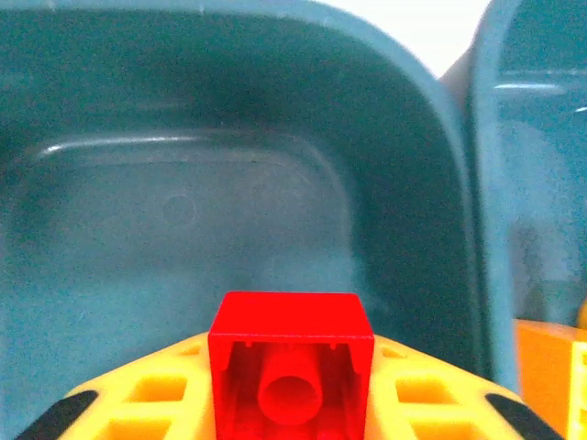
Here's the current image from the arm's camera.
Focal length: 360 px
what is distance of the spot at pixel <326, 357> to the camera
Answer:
about 75 mm
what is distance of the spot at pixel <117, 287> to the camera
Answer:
about 135 mm
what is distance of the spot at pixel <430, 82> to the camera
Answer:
about 90 mm
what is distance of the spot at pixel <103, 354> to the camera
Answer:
about 133 mm
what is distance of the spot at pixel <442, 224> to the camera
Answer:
about 101 mm
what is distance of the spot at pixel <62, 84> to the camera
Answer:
about 103 mm
